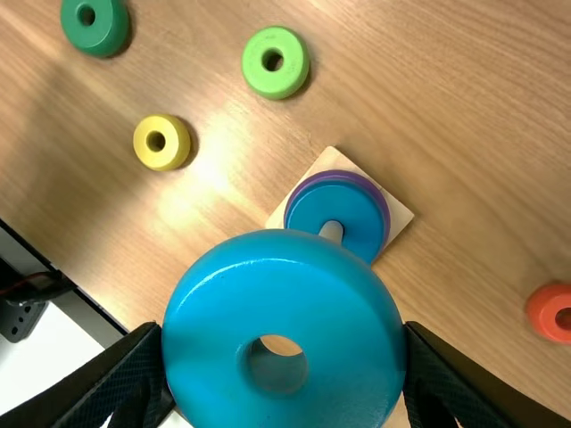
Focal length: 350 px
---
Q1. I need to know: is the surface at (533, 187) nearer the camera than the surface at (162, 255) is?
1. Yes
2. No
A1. 1.

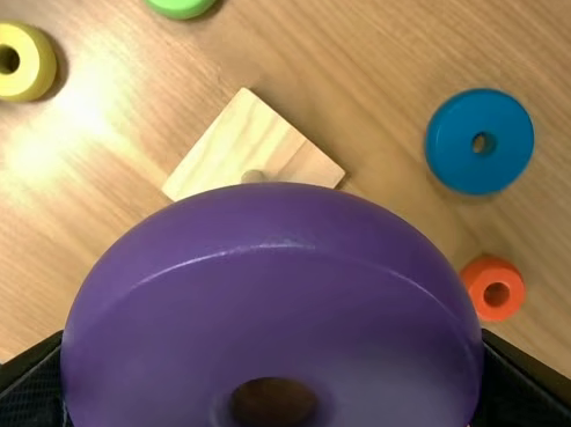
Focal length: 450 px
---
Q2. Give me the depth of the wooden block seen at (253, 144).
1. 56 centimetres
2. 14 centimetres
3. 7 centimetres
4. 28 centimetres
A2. 4.

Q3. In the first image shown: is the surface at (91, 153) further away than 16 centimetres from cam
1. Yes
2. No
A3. 1.

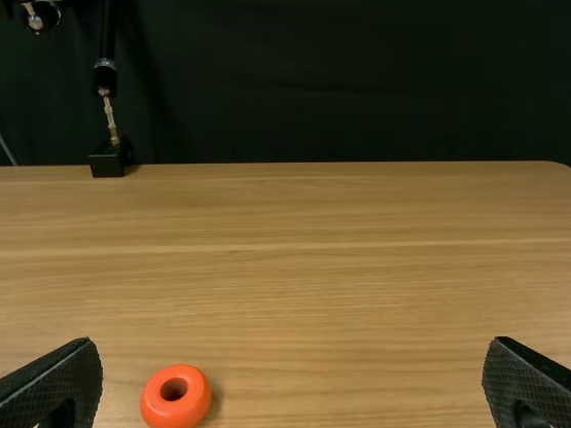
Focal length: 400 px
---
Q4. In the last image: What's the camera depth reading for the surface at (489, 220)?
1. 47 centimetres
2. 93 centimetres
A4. 1.

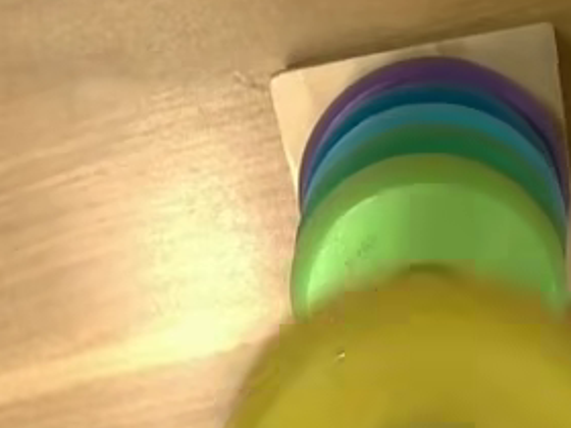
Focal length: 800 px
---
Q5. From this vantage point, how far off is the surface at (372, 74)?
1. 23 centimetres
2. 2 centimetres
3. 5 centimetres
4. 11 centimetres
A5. 1.

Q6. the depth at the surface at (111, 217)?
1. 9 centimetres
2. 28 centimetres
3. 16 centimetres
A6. 2.

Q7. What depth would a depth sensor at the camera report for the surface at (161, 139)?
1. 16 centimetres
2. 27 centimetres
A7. 2.

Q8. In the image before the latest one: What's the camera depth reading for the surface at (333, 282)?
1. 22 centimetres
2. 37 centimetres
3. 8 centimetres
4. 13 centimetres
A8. 2.

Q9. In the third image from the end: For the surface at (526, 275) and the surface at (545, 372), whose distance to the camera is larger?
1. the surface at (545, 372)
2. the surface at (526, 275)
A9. 2.

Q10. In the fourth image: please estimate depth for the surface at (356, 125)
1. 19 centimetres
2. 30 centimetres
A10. 1.

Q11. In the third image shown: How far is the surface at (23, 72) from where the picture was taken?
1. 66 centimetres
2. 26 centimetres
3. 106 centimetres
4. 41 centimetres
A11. 1.

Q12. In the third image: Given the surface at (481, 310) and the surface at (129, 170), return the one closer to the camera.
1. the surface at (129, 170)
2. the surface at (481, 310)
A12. 2.

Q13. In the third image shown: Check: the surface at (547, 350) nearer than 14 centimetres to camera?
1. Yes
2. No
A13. 2.

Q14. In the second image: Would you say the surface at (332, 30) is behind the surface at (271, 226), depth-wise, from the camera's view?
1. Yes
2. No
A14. 1.

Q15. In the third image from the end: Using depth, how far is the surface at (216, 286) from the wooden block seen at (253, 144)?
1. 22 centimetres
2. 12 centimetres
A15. 1.

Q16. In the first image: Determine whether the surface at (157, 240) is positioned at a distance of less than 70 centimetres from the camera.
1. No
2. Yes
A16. 2.

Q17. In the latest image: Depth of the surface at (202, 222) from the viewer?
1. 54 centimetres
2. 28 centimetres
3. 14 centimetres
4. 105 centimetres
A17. 2.

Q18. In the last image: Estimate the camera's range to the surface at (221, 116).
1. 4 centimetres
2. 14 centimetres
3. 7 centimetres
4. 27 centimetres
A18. 4.

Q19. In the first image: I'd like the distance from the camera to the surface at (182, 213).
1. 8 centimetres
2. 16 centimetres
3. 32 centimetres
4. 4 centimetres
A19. 3.

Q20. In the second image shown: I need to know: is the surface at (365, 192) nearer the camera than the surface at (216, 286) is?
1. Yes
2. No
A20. 2.

